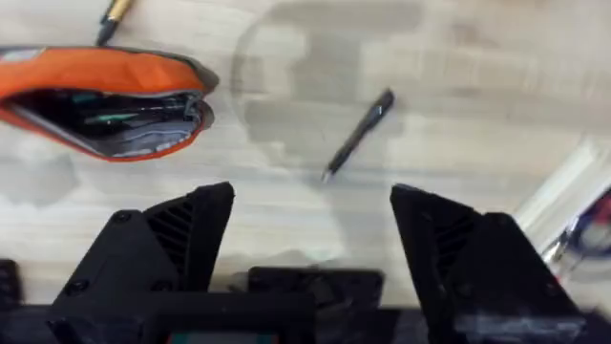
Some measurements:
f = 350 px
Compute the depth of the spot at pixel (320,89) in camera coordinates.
42.2 cm
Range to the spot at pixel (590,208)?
49.0 cm
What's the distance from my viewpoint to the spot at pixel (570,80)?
45.8 cm
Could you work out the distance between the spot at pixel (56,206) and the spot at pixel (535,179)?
64.3 cm
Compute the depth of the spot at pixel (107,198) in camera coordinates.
43.7 cm
